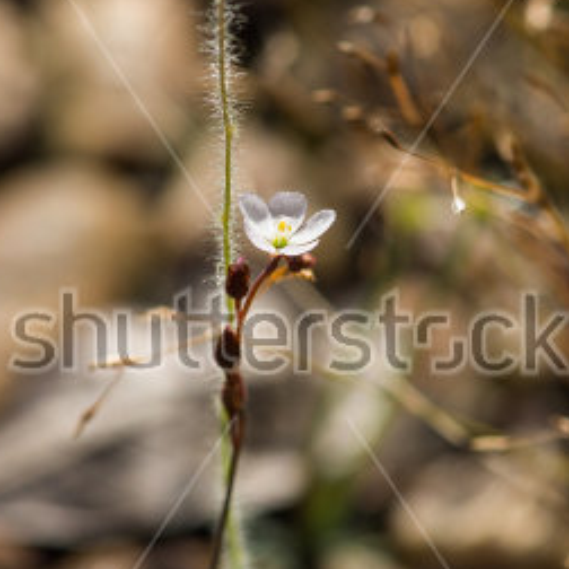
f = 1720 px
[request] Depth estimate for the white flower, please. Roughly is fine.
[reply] ~20 cm
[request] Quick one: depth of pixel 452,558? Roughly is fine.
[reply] ~30 cm
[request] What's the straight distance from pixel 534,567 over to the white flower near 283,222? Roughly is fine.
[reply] ~11 cm
